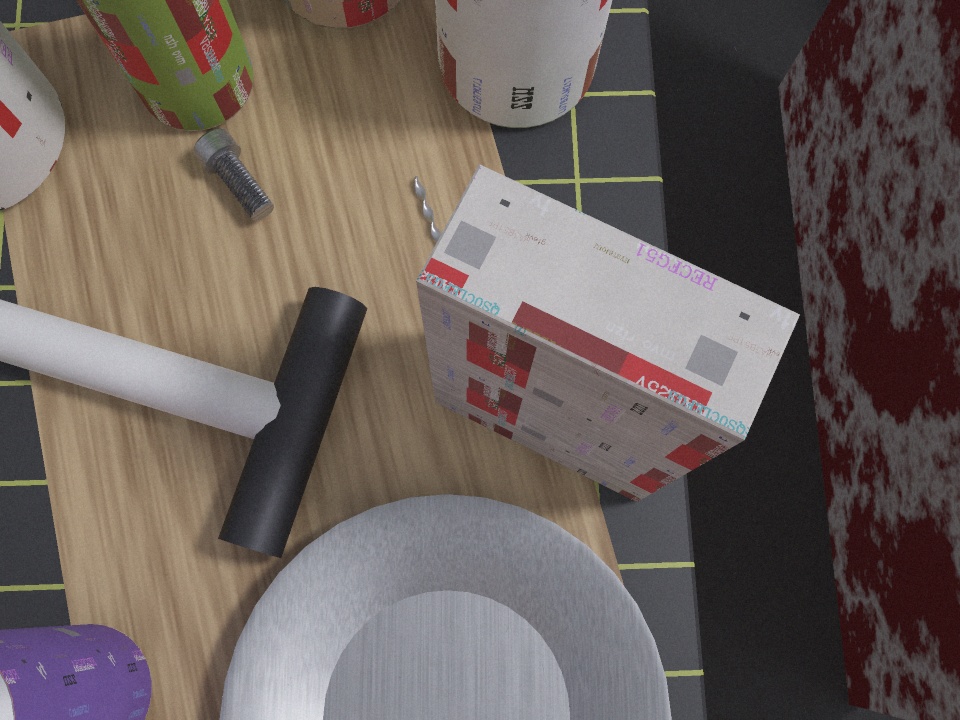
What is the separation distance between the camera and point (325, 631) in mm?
402

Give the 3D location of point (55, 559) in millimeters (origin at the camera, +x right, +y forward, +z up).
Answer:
(-177, 416, -83)

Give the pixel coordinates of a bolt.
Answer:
(232,171)

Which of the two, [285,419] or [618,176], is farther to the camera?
[618,176]

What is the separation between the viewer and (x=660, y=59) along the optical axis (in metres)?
1.371

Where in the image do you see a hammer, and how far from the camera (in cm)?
(215, 397), 40.7 cm

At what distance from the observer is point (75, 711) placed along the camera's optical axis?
0.322 meters

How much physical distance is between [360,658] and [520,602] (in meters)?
0.068

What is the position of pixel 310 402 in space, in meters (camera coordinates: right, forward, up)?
(-0.069, 0.407, -0.017)

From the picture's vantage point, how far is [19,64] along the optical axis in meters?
0.410

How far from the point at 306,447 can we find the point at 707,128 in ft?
3.519

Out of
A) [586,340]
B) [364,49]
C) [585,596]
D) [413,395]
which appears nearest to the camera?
[586,340]

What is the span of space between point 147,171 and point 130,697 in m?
0.229

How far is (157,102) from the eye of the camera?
43.4cm

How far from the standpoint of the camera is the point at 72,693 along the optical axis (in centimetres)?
32.2

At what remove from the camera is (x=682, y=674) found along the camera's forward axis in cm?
40.8

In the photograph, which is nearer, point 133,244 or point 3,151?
point 3,151

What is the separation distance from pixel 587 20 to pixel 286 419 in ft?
0.648

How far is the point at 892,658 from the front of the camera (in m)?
1.053
